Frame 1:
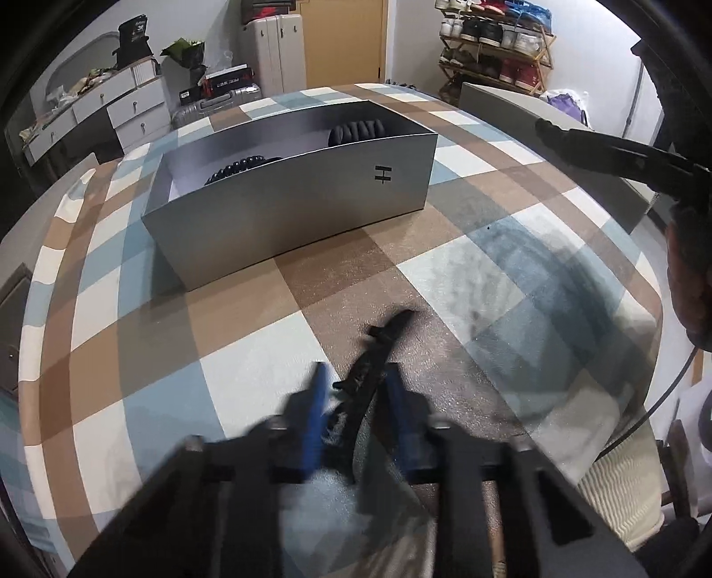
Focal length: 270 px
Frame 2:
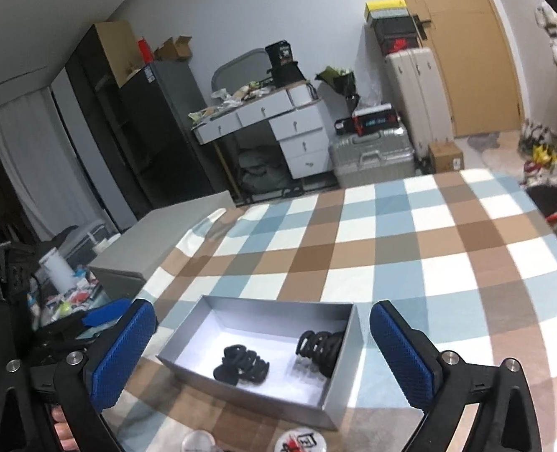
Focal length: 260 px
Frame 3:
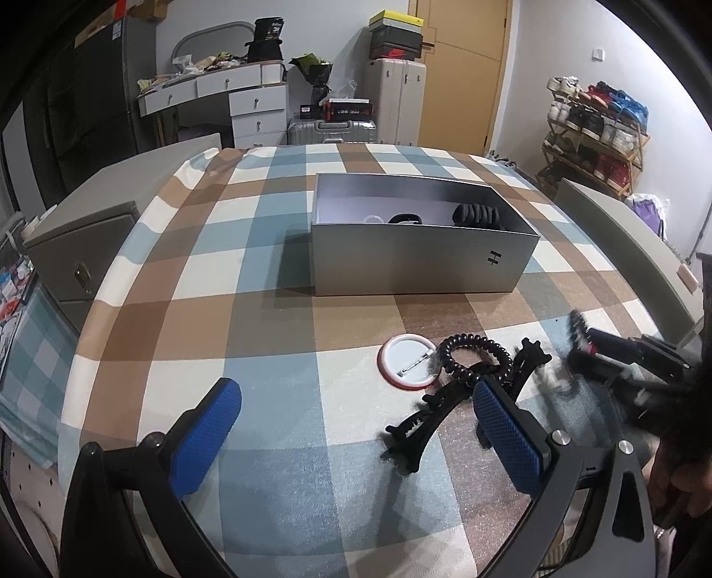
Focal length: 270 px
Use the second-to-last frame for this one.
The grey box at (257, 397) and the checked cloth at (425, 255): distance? approximately 26.1 centimeters
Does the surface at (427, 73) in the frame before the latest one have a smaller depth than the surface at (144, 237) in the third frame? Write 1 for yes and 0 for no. 0
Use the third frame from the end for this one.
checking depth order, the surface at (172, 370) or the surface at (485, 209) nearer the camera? the surface at (172, 370)
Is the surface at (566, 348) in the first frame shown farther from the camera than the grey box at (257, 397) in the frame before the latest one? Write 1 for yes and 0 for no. 0
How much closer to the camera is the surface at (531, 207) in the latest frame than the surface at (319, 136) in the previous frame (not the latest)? 122.2 centimeters
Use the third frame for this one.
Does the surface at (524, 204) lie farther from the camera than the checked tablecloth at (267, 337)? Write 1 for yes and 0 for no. 1
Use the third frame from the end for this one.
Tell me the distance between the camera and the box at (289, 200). approximately 14.1 centimeters
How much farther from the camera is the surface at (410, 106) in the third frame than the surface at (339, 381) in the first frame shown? 118.8 centimeters
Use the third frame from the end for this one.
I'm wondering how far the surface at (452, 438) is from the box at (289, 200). approximately 13.6 centimeters
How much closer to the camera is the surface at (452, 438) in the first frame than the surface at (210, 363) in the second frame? 19.9 centimeters
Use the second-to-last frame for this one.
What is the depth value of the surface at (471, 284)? approximately 22.2 centimeters
